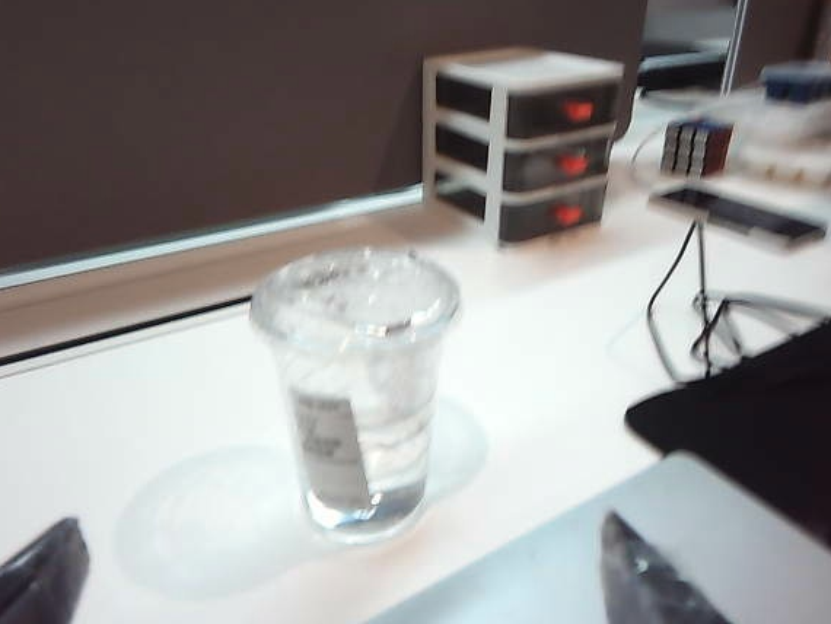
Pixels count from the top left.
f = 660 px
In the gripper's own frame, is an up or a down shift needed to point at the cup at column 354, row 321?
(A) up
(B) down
(B) down
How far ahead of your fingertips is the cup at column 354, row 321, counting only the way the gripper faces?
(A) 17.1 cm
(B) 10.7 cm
(A) 17.1 cm
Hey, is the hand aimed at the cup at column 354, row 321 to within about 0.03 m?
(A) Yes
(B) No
(B) No
